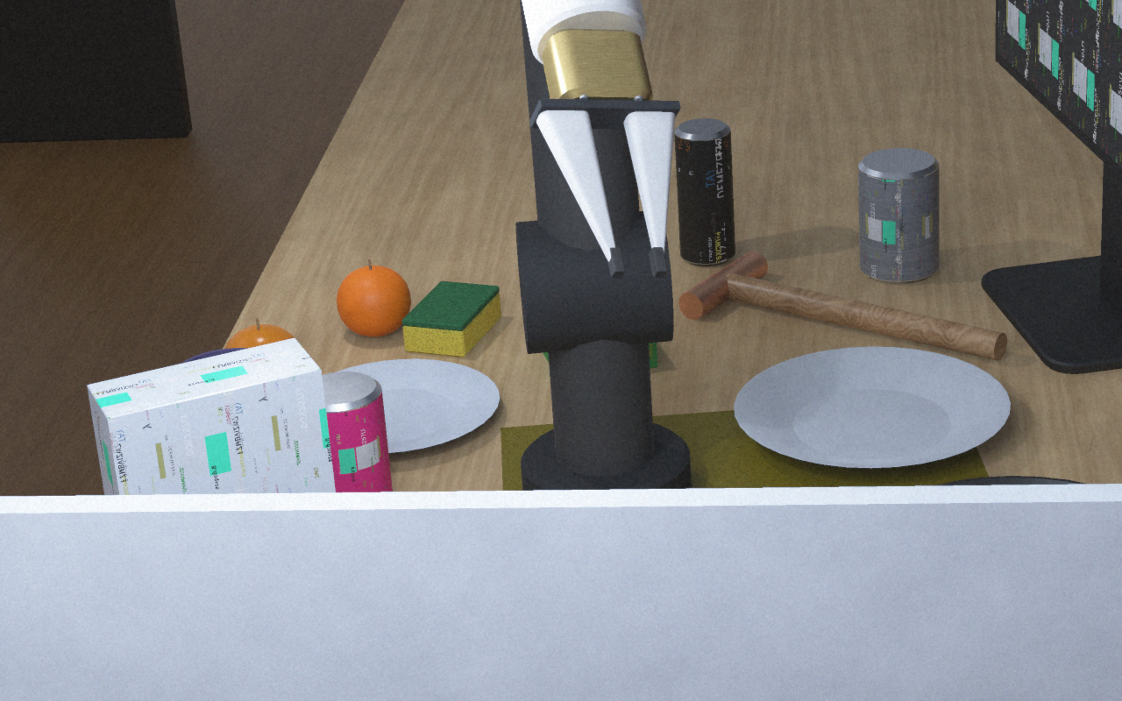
1. What is the depth value of the hammer at (834, 309)? Report lengths in feet. Round it.
7
2. Depth to the spot at pixel (9, 120), please. Report lengths in feet. Round it.
17
3. Which of the spot at pixel (1062, 678) and the can at (705, 192) is at the greater distance from the camera?
can at (705, 192)
4. What's the distance to the sponge at (451, 318) from the camera position? Report lengths in feet. Round it.
7
5. Less than 10 feet from the camera: is that where the plate at (872, 407) is? Write 1 for yes and 0 for no.
1
6. The spot at pixel (1110, 444) is how far from the sponge at (451, 318)? Report lengths in feet. Round it.
2
7. Find the distance between the spot at pixel (944, 408) and the camera. Report lengths in feet. Round it.
7
8. distance from camera to the spot at pixel (1110, 444)? Report lengths in feet. Round it.
7
